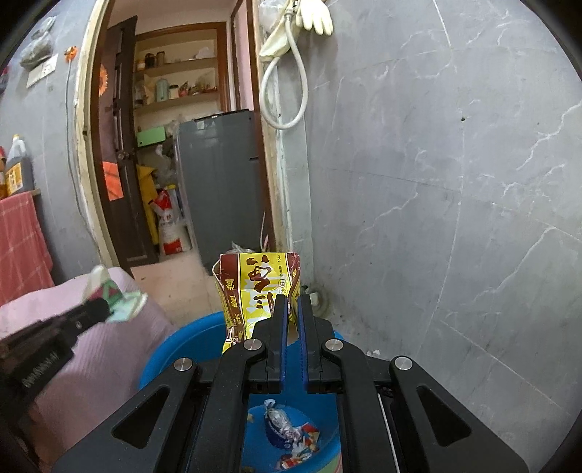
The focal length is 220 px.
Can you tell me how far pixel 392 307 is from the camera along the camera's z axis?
0.583 meters

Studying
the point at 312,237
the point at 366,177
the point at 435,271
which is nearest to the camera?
the point at 435,271

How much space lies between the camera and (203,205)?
3.571ft

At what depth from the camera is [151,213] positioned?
1454 mm

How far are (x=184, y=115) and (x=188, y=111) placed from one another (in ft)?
0.189

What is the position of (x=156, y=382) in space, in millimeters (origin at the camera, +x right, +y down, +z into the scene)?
(-45, 47, 54)

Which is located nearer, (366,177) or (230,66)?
(366,177)

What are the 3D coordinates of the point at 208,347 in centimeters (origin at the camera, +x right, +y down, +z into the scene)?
(-12.8, 16.7, 31.3)

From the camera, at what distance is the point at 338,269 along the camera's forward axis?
81.9cm

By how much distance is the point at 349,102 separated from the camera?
1.735ft

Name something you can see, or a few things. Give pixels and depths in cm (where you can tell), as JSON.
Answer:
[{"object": "white hose", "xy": [303, 91], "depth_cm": 62.8}, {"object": "yellow-brown wrapper", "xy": [254, 287], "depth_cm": 13.3}, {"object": "open doorway", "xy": [174, 145]}, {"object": "grey wall", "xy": [454, 181], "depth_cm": 33.4}, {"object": "pale glove", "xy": [316, 14]}]

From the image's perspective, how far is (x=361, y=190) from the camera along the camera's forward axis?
1.979ft

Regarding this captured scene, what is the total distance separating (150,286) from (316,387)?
55.90 inches

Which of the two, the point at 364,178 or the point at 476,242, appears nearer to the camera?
the point at 476,242

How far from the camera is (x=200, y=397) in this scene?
0.202 feet

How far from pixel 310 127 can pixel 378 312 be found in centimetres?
68.5

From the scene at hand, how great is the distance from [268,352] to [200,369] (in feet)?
0.088

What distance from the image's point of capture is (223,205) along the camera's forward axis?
3.740 feet
